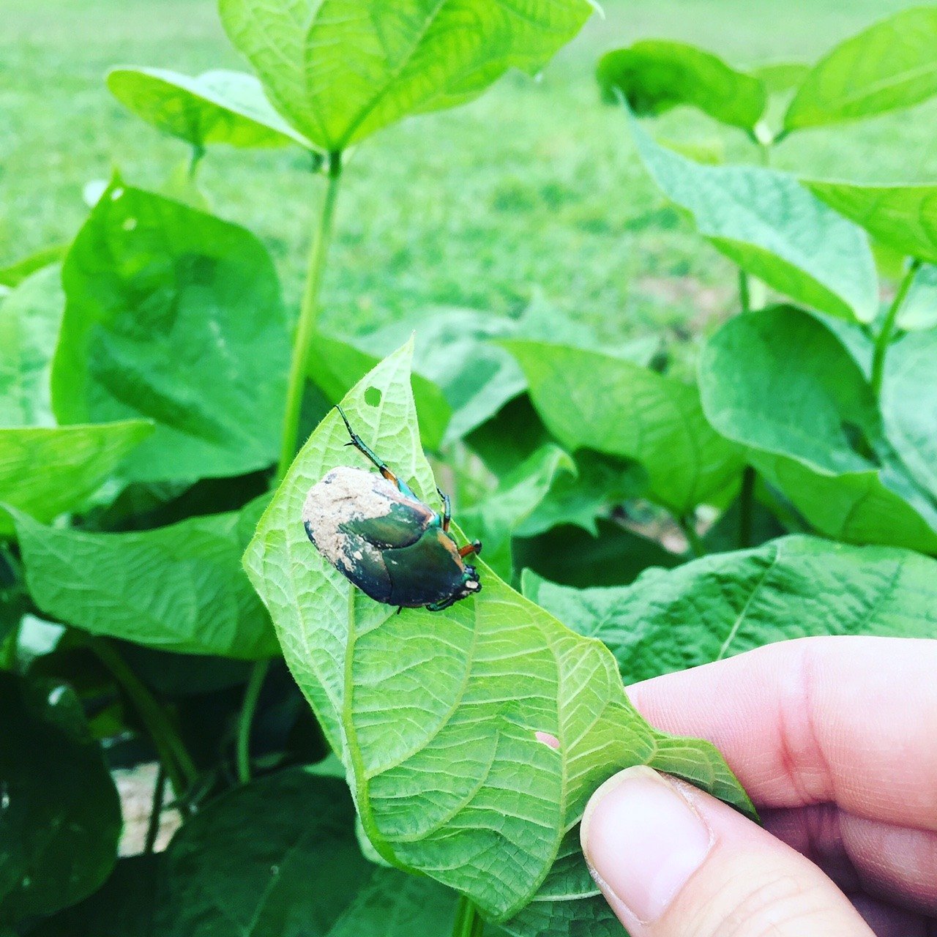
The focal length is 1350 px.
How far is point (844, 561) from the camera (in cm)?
20.3
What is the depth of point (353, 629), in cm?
15.9
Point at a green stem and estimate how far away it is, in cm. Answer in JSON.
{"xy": [307, 316], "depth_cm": 23.1}
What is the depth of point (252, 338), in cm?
24.5
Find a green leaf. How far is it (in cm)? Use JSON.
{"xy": [446, 688], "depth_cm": 16.0}
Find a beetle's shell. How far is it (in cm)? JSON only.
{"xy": [381, 539], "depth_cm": 16.9}
